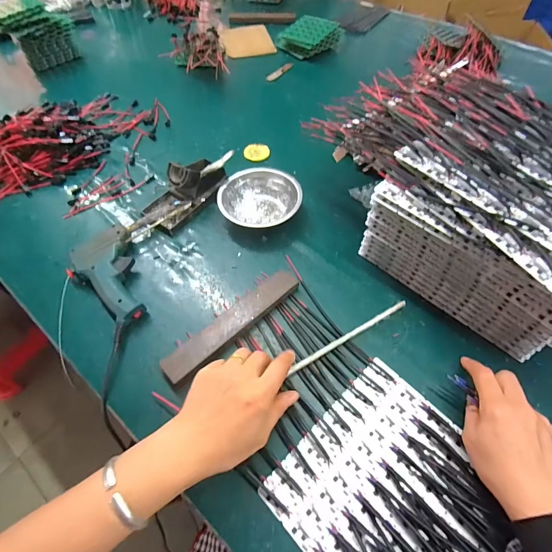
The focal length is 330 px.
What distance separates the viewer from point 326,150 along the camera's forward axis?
0.61 meters

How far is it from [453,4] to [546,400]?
182.5cm

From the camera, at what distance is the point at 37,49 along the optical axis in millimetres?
778

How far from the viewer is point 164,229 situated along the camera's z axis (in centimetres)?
50.9

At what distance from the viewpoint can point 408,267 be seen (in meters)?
0.44

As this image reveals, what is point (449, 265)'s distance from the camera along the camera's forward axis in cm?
38.8

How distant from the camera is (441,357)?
0.40 m

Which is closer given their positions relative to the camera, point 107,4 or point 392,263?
point 392,263

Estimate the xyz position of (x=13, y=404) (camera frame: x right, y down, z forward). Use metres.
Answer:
(-0.799, 0.392, 0.997)

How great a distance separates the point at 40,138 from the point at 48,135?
14mm

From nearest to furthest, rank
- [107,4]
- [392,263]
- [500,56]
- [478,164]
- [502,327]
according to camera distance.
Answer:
1. [478,164]
2. [502,327]
3. [392,263]
4. [500,56]
5. [107,4]

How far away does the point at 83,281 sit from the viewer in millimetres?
459

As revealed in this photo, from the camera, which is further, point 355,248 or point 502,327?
point 355,248

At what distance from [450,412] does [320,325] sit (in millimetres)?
174

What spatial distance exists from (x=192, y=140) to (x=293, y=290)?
393 millimetres

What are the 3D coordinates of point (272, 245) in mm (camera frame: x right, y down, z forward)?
(-6, -46, 500)

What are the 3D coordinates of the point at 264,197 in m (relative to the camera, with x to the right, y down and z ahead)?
(-0.019, -0.133, 0.552)

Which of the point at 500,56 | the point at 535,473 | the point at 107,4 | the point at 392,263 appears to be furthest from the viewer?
the point at 107,4

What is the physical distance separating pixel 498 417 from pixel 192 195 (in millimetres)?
487

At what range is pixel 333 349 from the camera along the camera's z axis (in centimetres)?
40.2

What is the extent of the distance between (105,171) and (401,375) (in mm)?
589

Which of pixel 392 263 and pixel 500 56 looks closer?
pixel 392 263

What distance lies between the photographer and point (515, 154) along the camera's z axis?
1.198 ft
